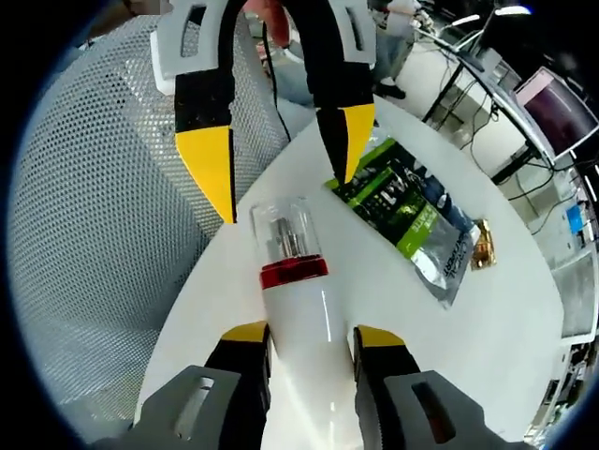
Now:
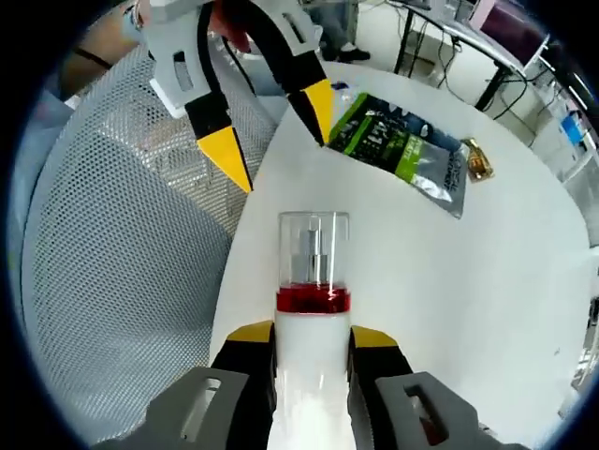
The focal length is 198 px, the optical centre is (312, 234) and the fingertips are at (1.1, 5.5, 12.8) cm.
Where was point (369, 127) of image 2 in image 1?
[385, 181]
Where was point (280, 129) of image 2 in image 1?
[288, 151]
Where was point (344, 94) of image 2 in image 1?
[372, 133]
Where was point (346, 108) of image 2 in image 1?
[369, 150]
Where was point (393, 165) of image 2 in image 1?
[398, 234]
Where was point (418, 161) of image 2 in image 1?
[427, 237]
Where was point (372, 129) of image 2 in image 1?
[388, 184]
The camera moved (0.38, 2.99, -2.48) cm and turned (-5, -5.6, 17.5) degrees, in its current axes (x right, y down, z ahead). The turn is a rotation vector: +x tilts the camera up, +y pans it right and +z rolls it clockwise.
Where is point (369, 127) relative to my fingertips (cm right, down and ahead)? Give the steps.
Same point in image 1: (385, 181)
Lens distortion: too large to triangulate
Depth ≈ 18.5 cm
Right of the camera ≈ 6.1 cm
Down from the camera ≈ -11.5 cm
From the fingertips = (right, down, depth) − fingertips = (6.1, -11.5, 18.5) − (1.1, 5.5, 12.8) = (5.0, -17.0, 5.7) cm
Is that point where the fingertips would close? no
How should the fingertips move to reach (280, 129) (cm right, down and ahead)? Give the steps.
Same point in image 1: (288, 151)
Lens distortion: too large to triangulate
Depth ≈ 18.9 cm
Right of the camera ≈ -3.4 cm
Down from the camera ≈ -11.2 cm
From the fingertips = (right, down, depth) − fingertips = (-3.4, -11.2, 18.9) − (1.1, 5.5, 12.8) = (-4.5, -16.7, 6.1) cm
Is that point where the fingertips would close? no
